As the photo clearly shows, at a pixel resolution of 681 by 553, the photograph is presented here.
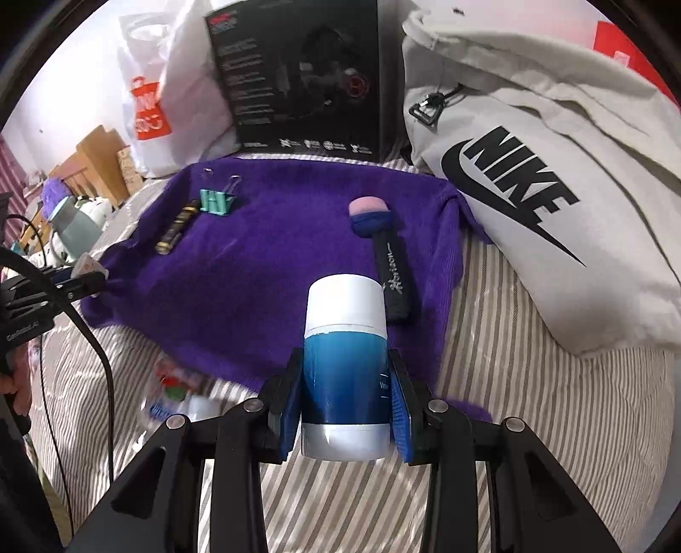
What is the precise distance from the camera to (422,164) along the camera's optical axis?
246 mm

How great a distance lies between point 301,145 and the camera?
30.3cm

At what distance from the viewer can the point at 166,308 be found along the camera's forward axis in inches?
8.05

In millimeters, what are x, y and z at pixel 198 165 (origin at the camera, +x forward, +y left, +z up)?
(278, 195, 163)

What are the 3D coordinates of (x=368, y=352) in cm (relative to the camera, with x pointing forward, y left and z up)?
(9.4, -0.8, -2.3)

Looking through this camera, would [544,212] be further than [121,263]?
No

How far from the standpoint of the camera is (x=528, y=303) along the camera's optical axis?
18.4cm

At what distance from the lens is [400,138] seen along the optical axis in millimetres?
305

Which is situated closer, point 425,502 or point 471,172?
point 425,502

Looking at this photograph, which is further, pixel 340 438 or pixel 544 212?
pixel 544 212

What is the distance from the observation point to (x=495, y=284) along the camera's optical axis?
0.197m

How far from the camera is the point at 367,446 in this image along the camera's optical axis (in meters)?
0.079

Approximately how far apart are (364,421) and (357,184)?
21.2 cm

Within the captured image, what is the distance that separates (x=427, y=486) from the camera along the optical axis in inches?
4.94

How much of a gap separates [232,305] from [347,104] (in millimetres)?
238

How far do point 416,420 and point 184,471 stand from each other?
0.069 metres

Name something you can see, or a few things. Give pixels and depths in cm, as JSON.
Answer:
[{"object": "blue white-capped bottle", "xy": [346, 362], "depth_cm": 9.1}]

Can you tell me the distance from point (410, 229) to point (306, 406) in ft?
0.588
